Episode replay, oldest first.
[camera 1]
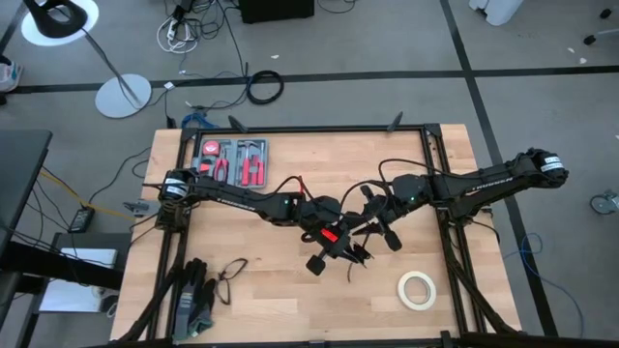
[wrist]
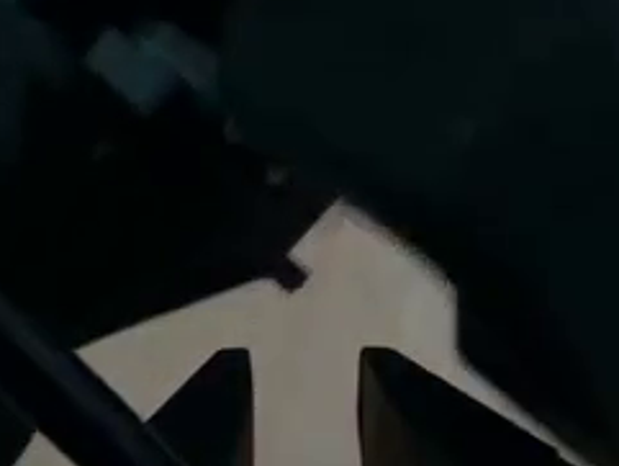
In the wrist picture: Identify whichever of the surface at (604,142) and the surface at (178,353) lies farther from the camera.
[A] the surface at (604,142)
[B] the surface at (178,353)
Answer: B
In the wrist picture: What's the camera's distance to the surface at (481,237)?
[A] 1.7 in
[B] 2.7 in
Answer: B
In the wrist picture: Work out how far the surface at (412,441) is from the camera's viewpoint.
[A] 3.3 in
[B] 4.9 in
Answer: A
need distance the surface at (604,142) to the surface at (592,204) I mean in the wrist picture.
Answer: 0.2 in
